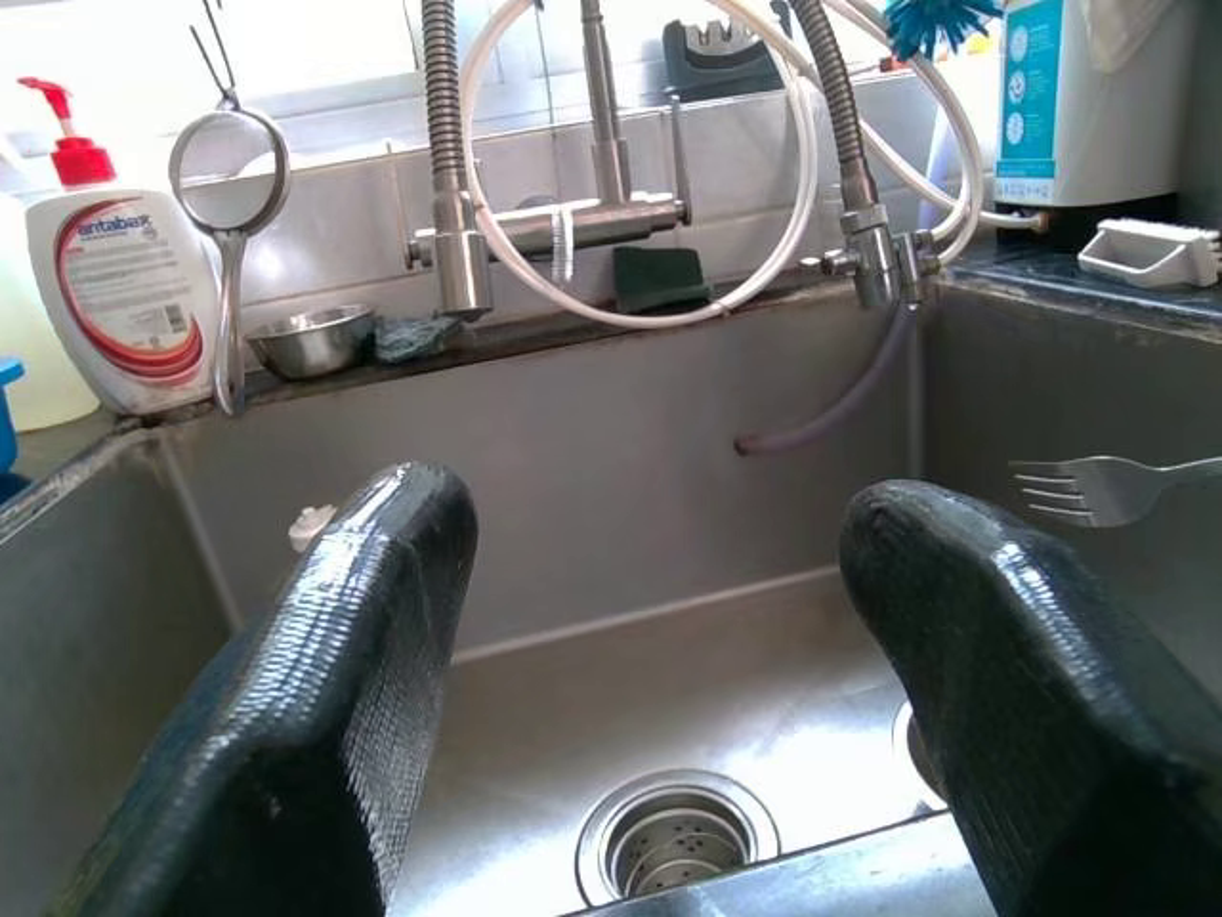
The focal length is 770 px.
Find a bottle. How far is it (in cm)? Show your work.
Pixel: (121, 262)
Edges: (62, 87), (169, 408)
Size in the image = sqrt((169 - 62)**2 + (408 - 87)**2) = 338 px
True size ~ 18.9 cm
Distance from the camera = focal length * true size / size in the image = 770 * 18.9 / 338 = 43.1 cm
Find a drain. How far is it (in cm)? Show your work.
Pixel: (673, 830)
Edges: (577, 853), (761, 804)
Size in the image = sqrt((761 - 577)**2 + (853 - 804)**2) = 190 px
True size ~ 10.4 cm
Distance from the camera = focal length * true size / size in the image = 770 * 10.4 / 190 = 42.1 cm
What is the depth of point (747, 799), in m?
0.420
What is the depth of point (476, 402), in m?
0.507
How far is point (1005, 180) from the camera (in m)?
0.526
